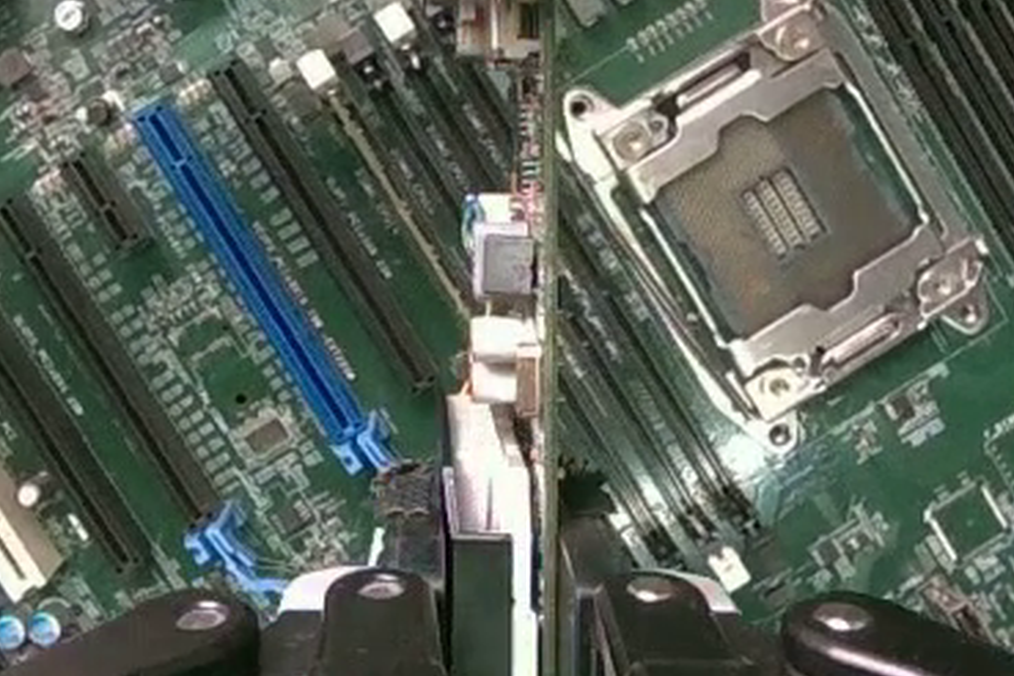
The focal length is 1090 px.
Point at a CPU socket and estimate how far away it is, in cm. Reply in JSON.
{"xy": [784, 215], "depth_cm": 26.3}
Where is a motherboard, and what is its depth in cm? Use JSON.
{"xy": [125, 262], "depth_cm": 25.9}
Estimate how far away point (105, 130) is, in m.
0.26
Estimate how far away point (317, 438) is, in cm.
26.2
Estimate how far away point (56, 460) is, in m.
0.25
